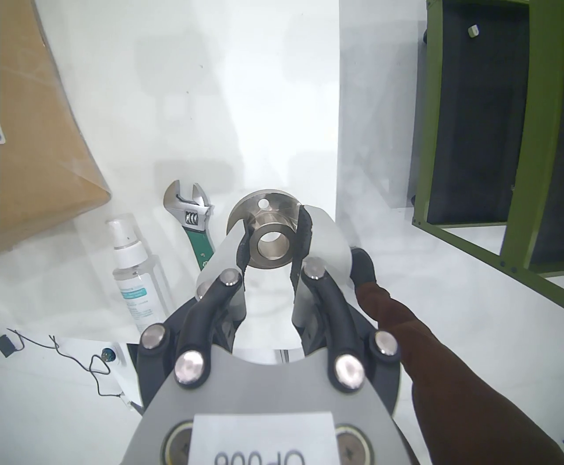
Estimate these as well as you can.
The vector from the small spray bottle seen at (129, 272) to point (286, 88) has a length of 0.213 metres.
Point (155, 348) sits 0.067 metres from the camera.
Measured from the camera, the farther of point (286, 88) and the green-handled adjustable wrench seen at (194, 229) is the green-handled adjustable wrench seen at (194, 229).
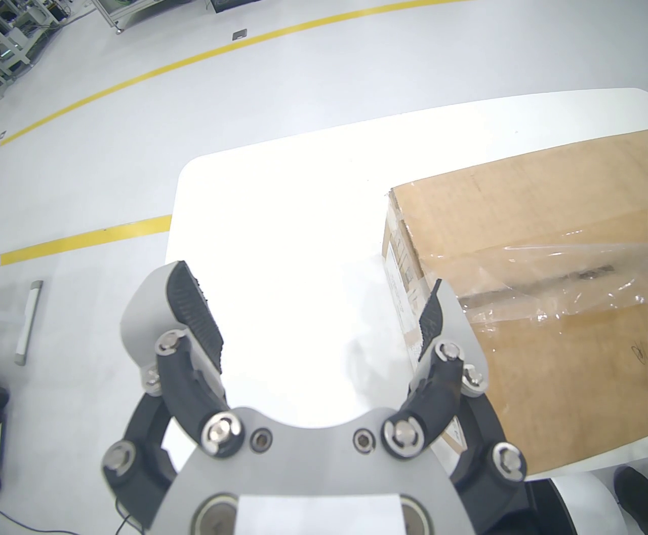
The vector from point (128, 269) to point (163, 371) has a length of 1.524 metres.
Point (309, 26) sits 1.718 metres from the camera.
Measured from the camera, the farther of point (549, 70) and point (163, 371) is point (549, 70).
